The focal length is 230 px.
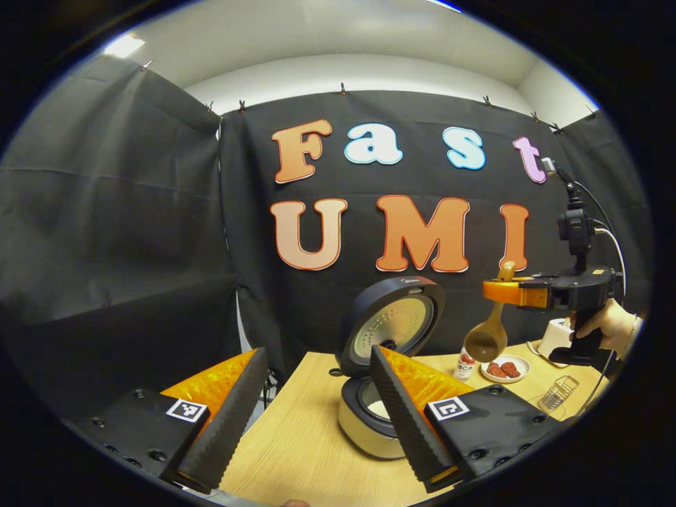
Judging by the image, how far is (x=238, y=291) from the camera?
38.72 inches

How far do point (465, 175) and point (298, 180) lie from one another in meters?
0.684

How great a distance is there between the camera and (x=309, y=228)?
34.65 inches

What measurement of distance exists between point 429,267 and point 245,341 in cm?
95.1

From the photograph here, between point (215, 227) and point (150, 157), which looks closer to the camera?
point (150, 157)

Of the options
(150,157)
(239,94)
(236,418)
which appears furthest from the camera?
(239,94)

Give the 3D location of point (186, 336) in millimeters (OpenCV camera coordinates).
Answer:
(-531, 343, 618)

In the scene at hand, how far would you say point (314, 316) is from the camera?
36.20 inches

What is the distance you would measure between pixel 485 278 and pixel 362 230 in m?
0.538

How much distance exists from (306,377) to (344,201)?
0.731 meters

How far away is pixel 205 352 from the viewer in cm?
70.5

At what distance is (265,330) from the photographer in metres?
1.000

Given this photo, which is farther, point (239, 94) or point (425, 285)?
point (239, 94)

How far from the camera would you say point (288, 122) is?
2.860 feet

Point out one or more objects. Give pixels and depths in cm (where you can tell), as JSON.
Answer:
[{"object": "lid", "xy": [393, 326], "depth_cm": 42.7}, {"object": "spoon", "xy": [489, 332]}, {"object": "table", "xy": [300, 437]}, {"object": "cooker", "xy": [367, 419], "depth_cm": 28.5}]

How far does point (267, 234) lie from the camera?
96.8 cm

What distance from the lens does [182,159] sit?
67.3 cm

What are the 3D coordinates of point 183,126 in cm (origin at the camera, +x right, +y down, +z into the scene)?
(-63.7, -62.8, 64.5)
